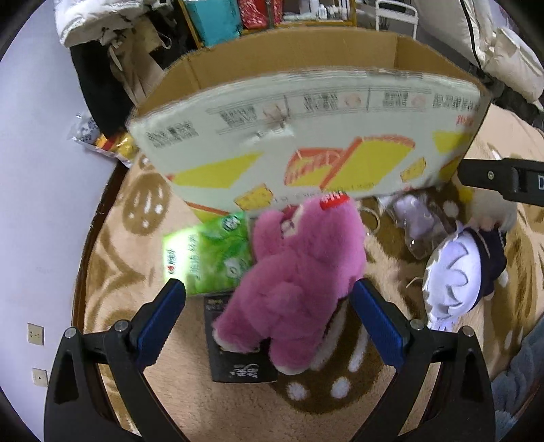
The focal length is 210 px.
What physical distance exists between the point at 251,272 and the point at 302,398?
0.107m

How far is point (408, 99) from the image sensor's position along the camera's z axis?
0.257 ft

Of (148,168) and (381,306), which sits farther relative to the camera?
(148,168)

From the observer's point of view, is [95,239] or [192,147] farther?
[95,239]

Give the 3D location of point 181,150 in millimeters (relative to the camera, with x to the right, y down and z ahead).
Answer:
(-46, -38, 99)

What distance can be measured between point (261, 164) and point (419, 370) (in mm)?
125

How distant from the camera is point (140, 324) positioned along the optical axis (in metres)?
0.065

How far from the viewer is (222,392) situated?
119mm

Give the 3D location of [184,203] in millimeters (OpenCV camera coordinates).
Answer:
(-93, -20, 215)

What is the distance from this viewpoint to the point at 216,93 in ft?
0.250

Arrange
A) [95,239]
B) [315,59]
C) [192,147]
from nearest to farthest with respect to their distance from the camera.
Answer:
1. [192,147]
2. [315,59]
3. [95,239]

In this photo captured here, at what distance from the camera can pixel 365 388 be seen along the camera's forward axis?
104mm

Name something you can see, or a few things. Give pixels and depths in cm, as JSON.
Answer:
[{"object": "pink bear", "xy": [299, 278], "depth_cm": 9.6}, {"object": "green pack", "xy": [203, 258], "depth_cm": 13.6}]

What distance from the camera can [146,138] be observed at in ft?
0.285

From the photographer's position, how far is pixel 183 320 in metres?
0.151

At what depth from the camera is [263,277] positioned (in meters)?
0.099

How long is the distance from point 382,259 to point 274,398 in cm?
13.5

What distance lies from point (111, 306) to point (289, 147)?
250 millimetres
